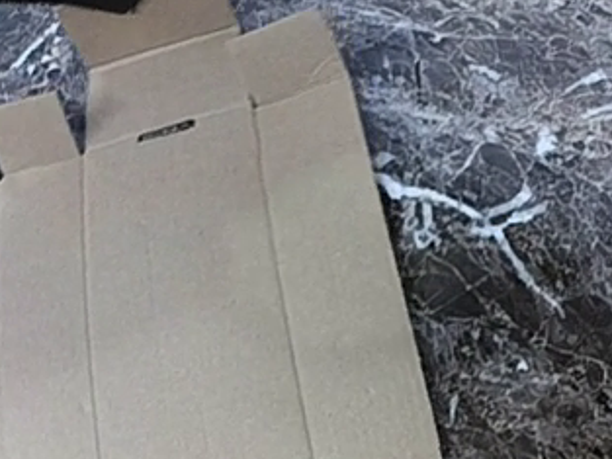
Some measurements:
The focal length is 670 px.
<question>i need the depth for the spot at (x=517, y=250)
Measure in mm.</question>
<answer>That's 265 millimetres.</answer>
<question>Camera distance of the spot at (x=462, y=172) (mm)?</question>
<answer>284 millimetres or so.</answer>
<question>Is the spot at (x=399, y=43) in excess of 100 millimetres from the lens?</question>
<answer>Yes</answer>
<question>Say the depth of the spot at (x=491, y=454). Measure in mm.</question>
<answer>Around 237 millimetres.</answer>
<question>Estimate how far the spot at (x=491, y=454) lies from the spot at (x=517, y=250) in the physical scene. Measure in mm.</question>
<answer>They're about 83 millimetres apart.</answer>
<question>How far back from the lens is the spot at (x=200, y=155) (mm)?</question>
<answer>About 310 millimetres.</answer>
